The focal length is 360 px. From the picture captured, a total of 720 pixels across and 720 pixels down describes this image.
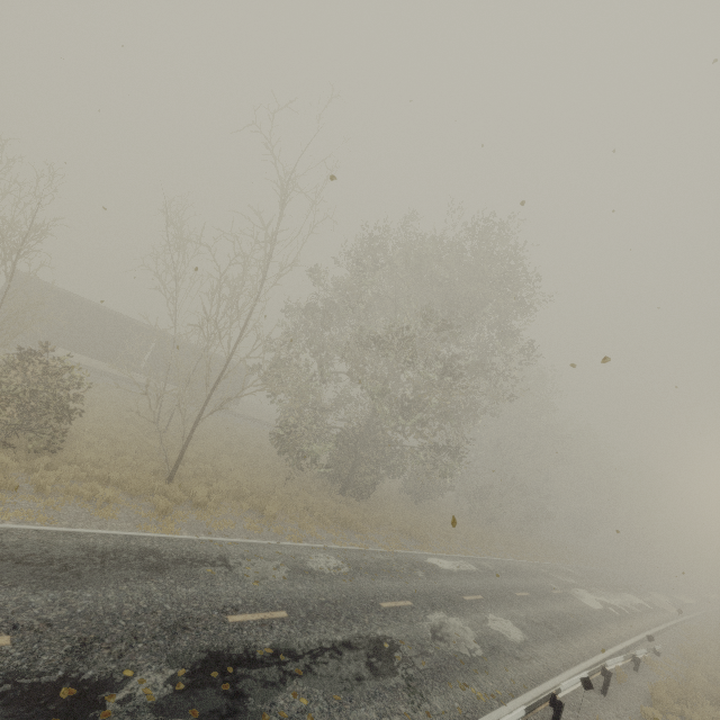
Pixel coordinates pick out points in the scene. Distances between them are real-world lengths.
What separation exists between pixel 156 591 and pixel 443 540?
1882 cm

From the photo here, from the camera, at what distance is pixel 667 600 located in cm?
3478

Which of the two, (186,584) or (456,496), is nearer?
(186,584)

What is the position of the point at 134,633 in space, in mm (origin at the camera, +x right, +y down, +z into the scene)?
(-3923, 4765, 6262)

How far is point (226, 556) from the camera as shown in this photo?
1012 centimetres

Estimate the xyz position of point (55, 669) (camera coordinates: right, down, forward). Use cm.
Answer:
(-434, 442, 514)

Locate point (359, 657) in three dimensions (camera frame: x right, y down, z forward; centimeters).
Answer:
(-1, 670, 810)

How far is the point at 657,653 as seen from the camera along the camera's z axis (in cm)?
1778

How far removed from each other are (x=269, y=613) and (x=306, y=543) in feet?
17.0

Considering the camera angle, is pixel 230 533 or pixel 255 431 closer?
pixel 230 533

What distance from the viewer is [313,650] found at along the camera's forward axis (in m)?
7.70

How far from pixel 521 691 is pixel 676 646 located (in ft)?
63.8

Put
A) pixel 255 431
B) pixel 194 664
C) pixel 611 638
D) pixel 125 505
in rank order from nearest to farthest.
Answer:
pixel 194 664 → pixel 125 505 → pixel 611 638 → pixel 255 431

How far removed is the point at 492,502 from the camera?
33094mm

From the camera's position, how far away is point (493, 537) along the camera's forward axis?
30.8 metres

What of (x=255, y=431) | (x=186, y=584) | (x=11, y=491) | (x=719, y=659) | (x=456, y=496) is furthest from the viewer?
(x=456, y=496)

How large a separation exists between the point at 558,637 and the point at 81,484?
18.3 m

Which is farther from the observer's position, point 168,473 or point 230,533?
point 168,473

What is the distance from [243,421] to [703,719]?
110ft
